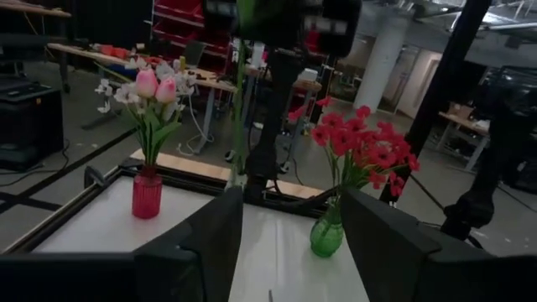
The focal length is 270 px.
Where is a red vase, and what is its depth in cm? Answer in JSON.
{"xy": [146, 195], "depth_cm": 58.7}
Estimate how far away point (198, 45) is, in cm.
342.8
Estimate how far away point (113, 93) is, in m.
0.456
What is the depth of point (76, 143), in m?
2.503
